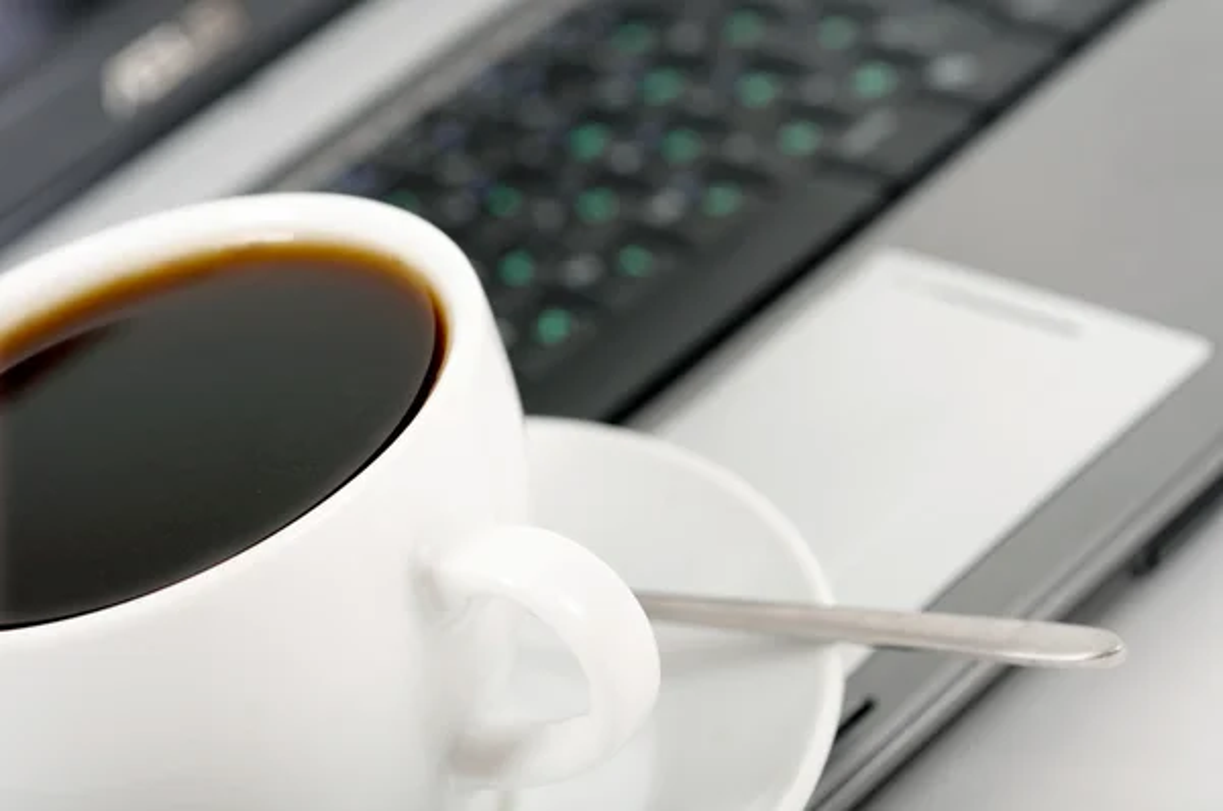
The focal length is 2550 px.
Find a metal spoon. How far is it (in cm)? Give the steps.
Position in the image: (897, 628)
Endpoints: (636, 596), (1122, 653)
Size in pixels = sqrt((1122 - 636)^2 + (653 - 596)^2) = 489 px
Actual size ≈ 6.7 cm
Depth = focal length * actual size / size in pixels = 2550 * 6.7 / 489 = 34.9 cm
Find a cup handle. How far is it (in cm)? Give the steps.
Position in the image: (579, 630)
Endpoints: (535, 528), (577, 773)
Size in pixels = sqrt((577 - 535)^2 + (773 - 528)^2) = 249 px
Actual size ≈ 3.1 cm
Depth = focal length * actual size / size in pixels = 2550 * 3.1 / 249 = 31.7 cm
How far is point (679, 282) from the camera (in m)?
0.440
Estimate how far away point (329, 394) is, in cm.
34.7
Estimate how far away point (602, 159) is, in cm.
47.7
